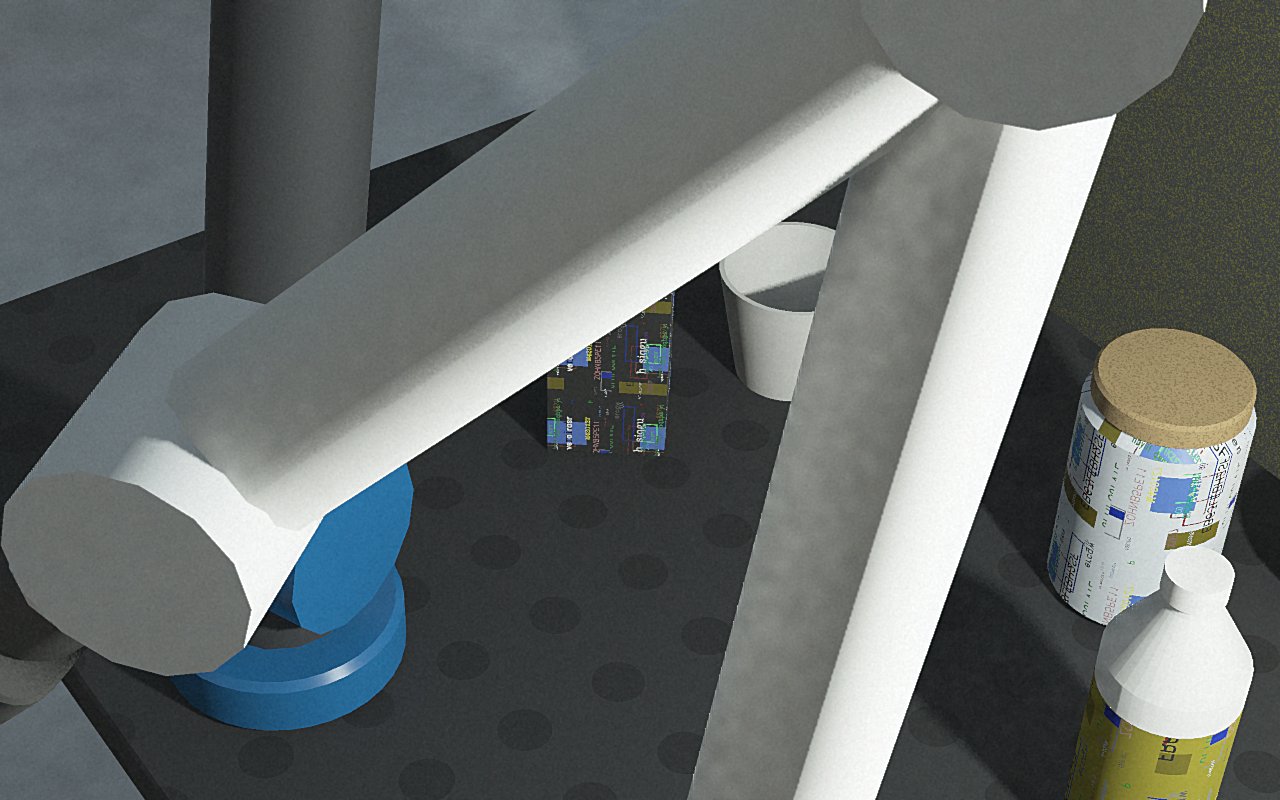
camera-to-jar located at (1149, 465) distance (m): 1.119
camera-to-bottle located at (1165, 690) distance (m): 0.992
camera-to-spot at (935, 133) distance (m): 0.510
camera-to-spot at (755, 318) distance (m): 1.290
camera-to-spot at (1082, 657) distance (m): 1.184
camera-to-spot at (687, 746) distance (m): 1.130
